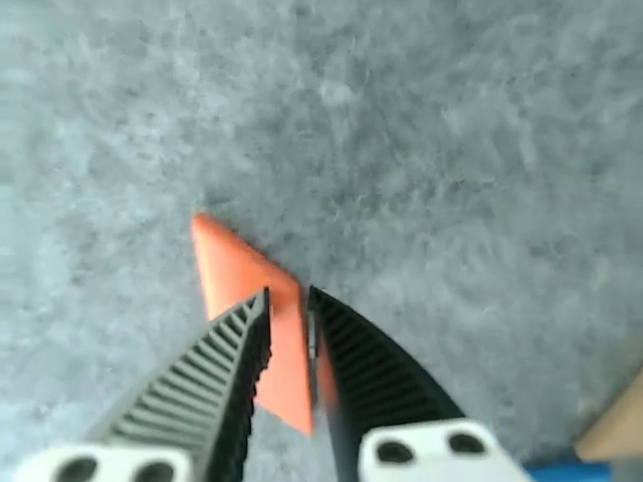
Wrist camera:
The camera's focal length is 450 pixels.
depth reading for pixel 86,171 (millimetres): 120
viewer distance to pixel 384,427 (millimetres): 82
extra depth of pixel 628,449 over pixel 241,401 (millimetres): 52
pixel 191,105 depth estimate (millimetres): 116
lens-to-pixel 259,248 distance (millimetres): 127
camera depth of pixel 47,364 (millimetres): 137
